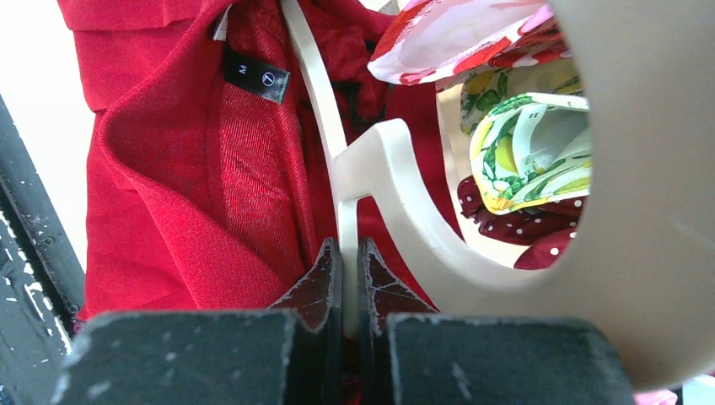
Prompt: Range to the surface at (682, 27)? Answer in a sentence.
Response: Its depth is about 3.7 cm.

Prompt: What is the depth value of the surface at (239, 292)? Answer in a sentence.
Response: It's 11.0 cm away.

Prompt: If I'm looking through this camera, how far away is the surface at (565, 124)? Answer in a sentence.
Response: The camera is 17.1 cm from the surface at (565, 124).

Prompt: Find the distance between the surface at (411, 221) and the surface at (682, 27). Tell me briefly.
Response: Roughly 5.6 cm in a straight line.

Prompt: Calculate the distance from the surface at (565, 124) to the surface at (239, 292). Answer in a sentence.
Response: The distance is about 16.0 cm.

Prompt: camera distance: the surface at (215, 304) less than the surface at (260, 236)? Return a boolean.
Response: true

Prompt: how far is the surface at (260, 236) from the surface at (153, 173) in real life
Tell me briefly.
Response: roughly 4.0 cm

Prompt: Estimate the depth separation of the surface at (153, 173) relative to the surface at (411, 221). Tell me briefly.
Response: Just about 2.7 cm.

